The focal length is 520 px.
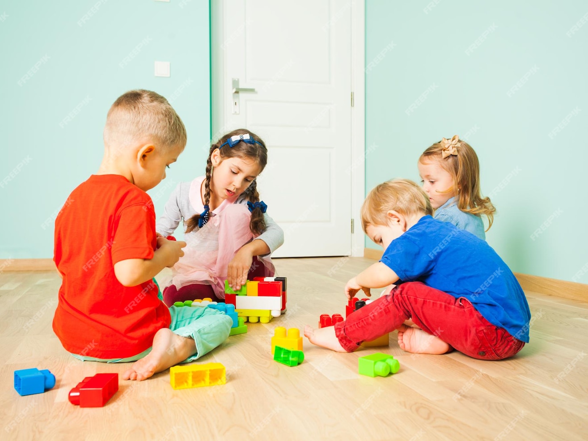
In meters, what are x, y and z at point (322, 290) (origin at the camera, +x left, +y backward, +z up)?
(-0.13, -2.38, -0.32)

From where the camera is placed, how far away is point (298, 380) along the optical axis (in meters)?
1.14

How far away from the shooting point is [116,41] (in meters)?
3.40

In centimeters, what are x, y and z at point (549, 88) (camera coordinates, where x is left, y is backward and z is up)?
(-111, -224, 57)

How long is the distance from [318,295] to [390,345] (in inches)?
31.7

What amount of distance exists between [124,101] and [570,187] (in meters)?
1.82

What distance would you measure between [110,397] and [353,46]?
11.2 feet

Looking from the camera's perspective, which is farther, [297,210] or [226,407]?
[297,210]

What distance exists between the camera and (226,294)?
1.77m

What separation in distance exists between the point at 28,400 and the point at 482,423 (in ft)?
2.78

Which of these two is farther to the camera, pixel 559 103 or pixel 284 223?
pixel 284 223

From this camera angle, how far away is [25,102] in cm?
332

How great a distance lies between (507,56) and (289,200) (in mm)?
1806

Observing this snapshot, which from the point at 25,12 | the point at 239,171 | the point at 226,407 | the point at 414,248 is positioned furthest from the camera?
the point at 25,12

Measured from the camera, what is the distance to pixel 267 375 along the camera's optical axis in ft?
3.85

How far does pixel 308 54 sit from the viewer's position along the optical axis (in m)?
3.79

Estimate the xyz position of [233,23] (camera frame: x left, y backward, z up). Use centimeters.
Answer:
(42, -363, 138)

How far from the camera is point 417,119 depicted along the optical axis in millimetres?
3208

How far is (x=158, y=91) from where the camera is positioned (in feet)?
11.4

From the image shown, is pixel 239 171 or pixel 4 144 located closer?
pixel 239 171

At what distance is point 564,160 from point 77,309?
6.45 feet

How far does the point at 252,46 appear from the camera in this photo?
366 centimetres

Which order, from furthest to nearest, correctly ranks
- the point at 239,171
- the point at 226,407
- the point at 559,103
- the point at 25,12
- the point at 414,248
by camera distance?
1. the point at 25,12
2. the point at 559,103
3. the point at 239,171
4. the point at 414,248
5. the point at 226,407
